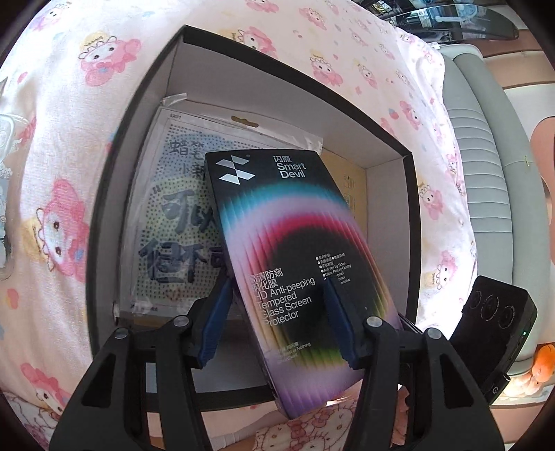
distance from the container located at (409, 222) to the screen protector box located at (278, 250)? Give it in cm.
approximately 22.3 cm
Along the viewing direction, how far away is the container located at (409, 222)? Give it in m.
approximately 0.256 m
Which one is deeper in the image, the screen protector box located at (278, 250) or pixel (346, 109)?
pixel (346, 109)
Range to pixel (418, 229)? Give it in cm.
approximately 24.3 cm
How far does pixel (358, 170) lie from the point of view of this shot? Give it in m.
approximately 0.304 m
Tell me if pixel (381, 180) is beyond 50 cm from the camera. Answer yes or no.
no
